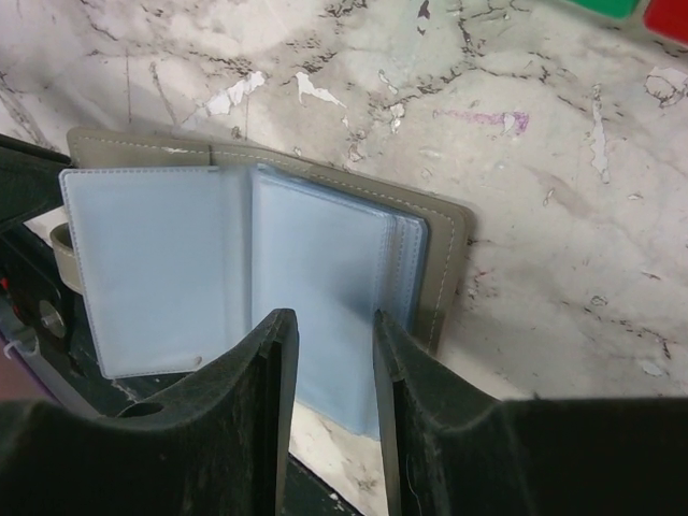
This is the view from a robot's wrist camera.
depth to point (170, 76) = 18.7 cm
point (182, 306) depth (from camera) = 18.6 cm
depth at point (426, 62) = 13.0 cm
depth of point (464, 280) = 14.8 cm
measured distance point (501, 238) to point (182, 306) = 12.4 cm
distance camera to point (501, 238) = 13.6 cm
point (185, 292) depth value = 18.3 cm
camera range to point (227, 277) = 18.4 cm
